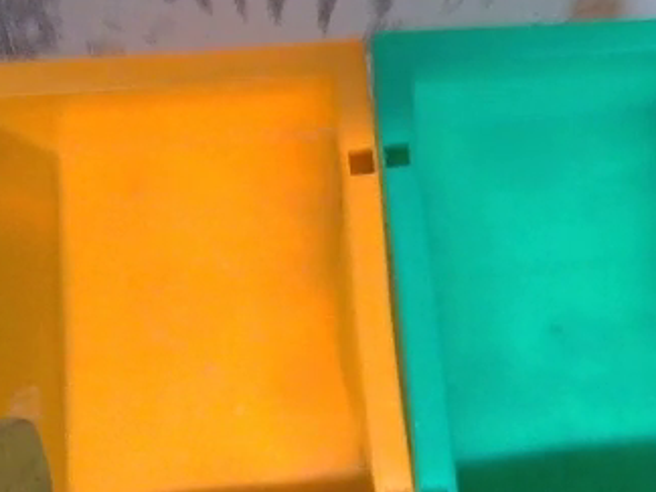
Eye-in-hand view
(1) I'm trying to figure out the layout here. Is the yellow-orange bin at column 146, row 260 on the left or the right of the green container at column 624, row 371 in the photo?
Solution: left
(2) To drag the green container at column 624, row 371 across to the yellow-orange bin at column 146, row 260, does it go up or down in the image?
Solution: up
